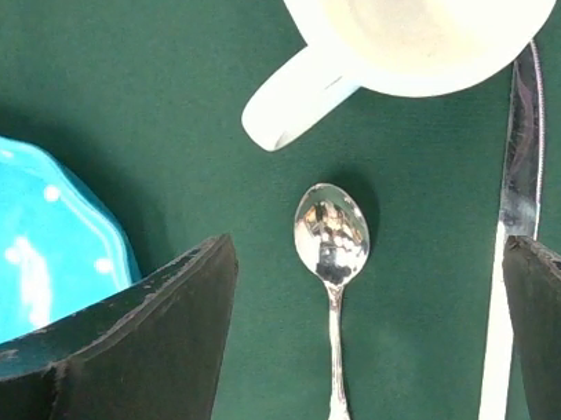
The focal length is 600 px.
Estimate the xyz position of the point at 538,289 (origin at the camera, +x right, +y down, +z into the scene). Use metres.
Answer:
(0.051, 0.016, 0.112)

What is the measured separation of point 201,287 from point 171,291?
16mm

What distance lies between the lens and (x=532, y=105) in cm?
24.7

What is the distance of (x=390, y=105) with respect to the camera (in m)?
0.26

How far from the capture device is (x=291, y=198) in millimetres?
284

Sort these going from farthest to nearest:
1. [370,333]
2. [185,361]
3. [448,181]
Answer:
[370,333] > [448,181] > [185,361]

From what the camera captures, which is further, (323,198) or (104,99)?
(104,99)

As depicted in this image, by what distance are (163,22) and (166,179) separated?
7.4 centimetres

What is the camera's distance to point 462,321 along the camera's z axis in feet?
0.91

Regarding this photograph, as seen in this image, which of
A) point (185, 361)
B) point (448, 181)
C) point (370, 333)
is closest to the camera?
point (185, 361)

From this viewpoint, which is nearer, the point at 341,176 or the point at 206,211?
the point at 341,176

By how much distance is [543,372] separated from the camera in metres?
0.11

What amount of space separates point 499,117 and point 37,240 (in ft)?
0.74

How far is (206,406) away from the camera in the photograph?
128 millimetres

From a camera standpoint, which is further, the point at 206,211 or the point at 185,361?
the point at 206,211

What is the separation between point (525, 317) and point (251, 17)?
0.20 meters

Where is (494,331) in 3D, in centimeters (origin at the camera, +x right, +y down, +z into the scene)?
(10.1, 5.7, 27.2)

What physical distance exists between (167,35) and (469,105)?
0.14m

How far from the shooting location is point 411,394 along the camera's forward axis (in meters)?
0.29

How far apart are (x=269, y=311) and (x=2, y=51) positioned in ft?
0.59

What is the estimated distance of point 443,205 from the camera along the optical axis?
0.27 meters

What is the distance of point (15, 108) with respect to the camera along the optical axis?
0.31 metres

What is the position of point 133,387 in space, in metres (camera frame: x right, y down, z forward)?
(-0.021, 0.025, 0.091)
